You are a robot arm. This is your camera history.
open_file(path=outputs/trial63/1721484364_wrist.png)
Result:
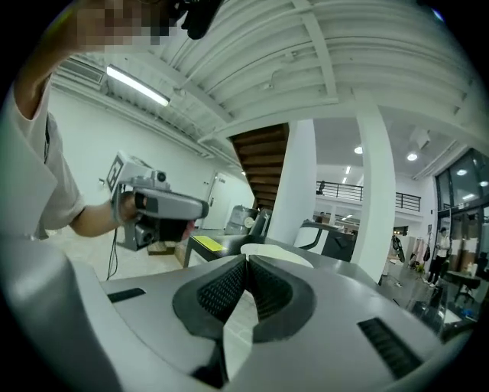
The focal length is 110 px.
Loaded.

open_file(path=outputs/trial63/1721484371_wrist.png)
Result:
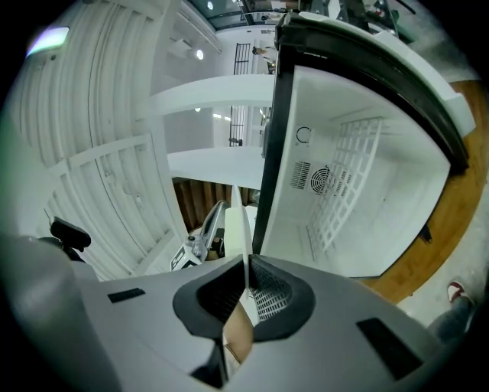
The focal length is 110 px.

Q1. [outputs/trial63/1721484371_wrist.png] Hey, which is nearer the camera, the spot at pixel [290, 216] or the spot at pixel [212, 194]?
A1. spot at pixel [290, 216]

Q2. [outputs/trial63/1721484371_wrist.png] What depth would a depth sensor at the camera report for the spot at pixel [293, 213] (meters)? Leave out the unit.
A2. 0.42

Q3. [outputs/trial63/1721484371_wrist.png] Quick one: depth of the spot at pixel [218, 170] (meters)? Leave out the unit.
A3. 1.63

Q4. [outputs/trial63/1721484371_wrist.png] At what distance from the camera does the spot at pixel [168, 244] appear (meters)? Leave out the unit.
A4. 1.87

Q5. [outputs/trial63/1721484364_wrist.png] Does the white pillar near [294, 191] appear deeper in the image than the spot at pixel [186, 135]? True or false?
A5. false

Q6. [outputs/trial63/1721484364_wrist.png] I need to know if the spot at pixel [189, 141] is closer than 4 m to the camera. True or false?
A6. true

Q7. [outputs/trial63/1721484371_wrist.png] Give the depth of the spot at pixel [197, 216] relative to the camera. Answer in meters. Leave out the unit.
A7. 2.61

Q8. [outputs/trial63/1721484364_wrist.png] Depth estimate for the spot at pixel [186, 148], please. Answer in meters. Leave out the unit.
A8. 3.24

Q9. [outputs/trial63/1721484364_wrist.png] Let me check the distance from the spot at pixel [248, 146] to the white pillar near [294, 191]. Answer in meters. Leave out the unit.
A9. 1.54

